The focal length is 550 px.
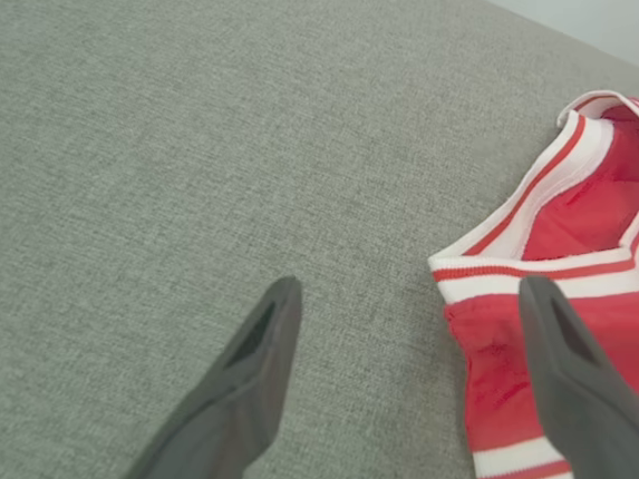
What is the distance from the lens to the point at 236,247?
18.4cm

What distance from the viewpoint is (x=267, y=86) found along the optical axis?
9.44 inches

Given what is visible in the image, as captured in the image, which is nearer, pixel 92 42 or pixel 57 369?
pixel 57 369

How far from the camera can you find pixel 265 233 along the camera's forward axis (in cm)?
18.9

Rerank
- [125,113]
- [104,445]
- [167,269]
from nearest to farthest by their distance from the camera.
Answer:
[104,445], [167,269], [125,113]

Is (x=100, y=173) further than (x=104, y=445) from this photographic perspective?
Yes

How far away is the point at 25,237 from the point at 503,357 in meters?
0.150

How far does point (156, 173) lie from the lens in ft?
0.651

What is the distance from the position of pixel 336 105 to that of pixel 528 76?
5.19 inches

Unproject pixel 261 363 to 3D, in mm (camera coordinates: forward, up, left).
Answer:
(89, -20, 9)

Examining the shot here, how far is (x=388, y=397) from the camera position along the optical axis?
159 millimetres

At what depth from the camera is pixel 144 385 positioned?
15.4cm

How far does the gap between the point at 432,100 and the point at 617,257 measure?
0.116 meters

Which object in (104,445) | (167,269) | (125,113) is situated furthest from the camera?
(125,113)

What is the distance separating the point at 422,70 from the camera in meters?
0.276

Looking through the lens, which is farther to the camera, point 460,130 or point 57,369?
point 460,130

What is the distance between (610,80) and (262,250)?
277 millimetres

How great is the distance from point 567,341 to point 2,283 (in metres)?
0.155

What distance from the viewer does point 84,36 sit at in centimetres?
24.4

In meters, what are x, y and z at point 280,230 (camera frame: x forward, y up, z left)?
(0.191, 0.003, 0.013)

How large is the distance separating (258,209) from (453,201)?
0.077 m

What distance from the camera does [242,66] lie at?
24.7cm

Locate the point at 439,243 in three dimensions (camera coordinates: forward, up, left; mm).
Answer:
(198, -1, -45)
